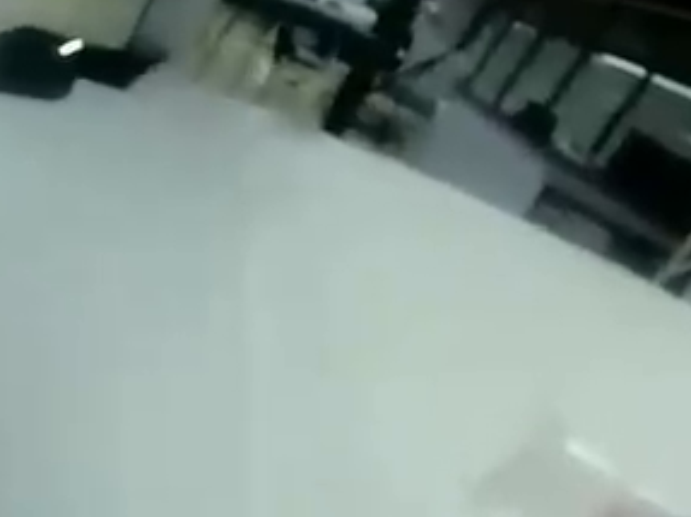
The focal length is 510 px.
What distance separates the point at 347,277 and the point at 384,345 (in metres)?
0.059

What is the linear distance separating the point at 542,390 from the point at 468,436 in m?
0.089

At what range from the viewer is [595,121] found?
378.8 cm

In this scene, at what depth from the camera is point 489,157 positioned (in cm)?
224.9

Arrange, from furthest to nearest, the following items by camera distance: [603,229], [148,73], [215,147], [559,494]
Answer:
1. [603,229]
2. [148,73]
3. [215,147]
4. [559,494]

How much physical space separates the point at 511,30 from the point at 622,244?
143.71 inches

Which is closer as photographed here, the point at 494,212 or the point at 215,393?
the point at 215,393

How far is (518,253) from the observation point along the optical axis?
19.98 inches

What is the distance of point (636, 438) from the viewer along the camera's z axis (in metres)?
0.274

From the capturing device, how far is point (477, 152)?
92.01 inches

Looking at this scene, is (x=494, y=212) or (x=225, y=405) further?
(x=494, y=212)

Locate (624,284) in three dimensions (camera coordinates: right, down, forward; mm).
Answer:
(386, 32, 634)

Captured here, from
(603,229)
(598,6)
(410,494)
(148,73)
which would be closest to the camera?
(410,494)

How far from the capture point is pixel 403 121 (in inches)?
119.22

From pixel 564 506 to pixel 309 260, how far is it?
0.626 ft

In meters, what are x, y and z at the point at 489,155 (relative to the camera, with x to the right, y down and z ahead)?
(0.640, -0.483, 2.252)

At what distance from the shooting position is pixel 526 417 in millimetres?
249

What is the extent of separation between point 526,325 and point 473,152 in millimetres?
2139

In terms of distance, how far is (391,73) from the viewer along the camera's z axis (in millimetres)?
641

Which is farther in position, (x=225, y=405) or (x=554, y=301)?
(x=554, y=301)

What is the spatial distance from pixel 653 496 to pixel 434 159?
2529 mm

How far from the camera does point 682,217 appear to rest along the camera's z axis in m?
2.264

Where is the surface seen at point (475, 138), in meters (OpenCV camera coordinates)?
(0.599, -0.589, 2.374)
